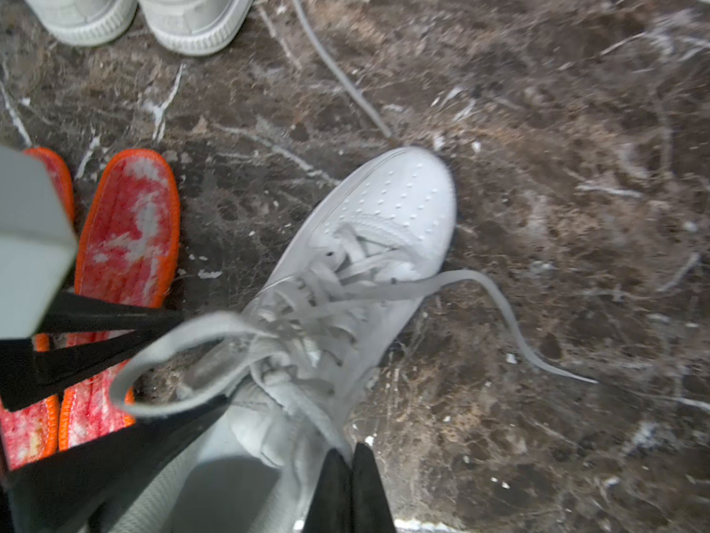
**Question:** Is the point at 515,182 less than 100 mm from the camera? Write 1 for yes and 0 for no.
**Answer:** 0

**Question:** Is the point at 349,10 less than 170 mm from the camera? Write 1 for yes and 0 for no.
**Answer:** 0

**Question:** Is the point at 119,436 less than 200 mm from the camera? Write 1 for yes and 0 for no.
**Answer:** 1

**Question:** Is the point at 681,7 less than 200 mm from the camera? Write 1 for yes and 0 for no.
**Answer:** 0

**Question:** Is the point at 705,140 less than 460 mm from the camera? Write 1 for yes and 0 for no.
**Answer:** 1

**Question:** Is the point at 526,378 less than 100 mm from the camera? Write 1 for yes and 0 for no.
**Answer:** 0

